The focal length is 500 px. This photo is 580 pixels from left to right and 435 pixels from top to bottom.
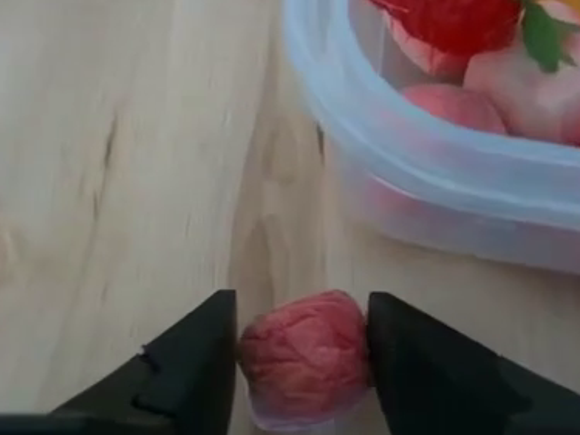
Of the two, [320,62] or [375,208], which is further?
[375,208]

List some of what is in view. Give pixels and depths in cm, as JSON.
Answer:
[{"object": "small pinkish-red berry", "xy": [303, 359], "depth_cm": 9.6}]

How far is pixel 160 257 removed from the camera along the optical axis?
12.0 centimetres

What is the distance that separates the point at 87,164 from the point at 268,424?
0.256 ft

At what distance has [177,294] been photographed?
117 millimetres

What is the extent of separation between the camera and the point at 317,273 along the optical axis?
4.78 inches

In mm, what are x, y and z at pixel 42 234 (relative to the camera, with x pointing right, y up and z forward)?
(-61, -4, 119)

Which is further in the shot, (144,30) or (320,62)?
(144,30)

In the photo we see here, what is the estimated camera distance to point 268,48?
144 millimetres

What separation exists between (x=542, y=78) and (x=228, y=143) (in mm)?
74

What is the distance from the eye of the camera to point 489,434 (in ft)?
0.20

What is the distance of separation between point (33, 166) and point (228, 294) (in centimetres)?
6.5

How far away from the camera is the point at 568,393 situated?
6.6 centimetres

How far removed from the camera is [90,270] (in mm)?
117

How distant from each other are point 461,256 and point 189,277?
0.07 metres

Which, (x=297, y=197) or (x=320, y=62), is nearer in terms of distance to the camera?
(x=320, y=62)

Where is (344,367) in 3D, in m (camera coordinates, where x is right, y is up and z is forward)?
(0.010, -0.029, 0.098)

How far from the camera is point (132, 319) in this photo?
4.48 inches
